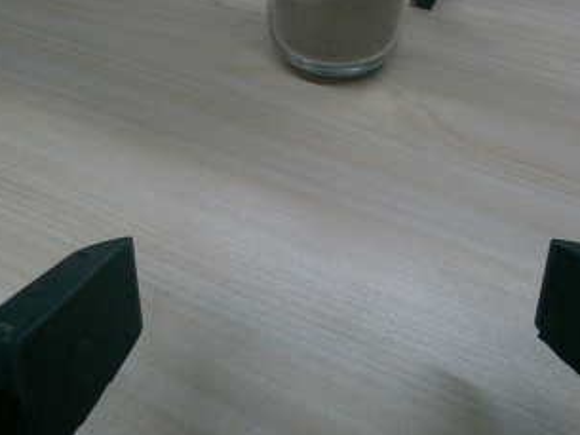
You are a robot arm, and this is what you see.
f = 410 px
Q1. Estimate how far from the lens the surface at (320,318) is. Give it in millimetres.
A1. 157 mm

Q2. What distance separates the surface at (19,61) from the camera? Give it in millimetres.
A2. 254 mm

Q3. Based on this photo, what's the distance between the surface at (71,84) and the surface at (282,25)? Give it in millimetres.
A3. 126 mm

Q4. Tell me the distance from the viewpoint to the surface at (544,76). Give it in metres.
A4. 0.237 m

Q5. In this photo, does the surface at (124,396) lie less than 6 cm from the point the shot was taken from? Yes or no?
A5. No

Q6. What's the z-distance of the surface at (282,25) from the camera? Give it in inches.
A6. 8.9 in

